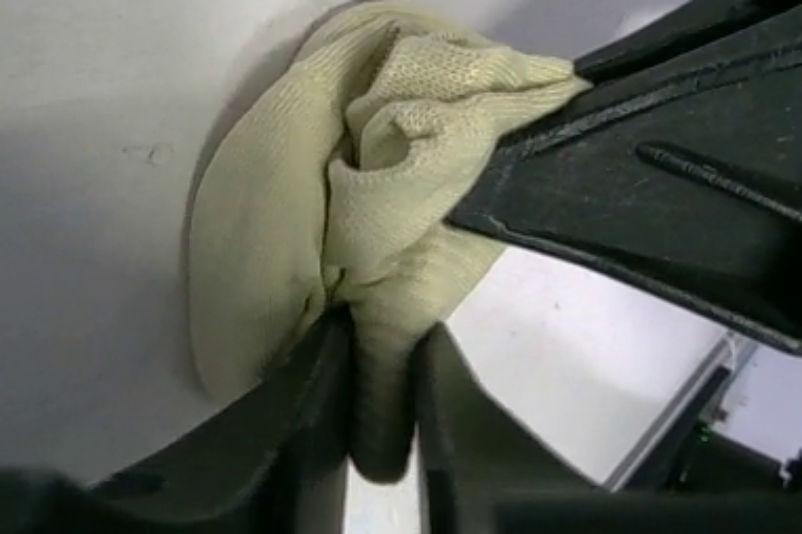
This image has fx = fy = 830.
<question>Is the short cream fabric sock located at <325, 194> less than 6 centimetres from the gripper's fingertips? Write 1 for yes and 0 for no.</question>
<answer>1</answer>
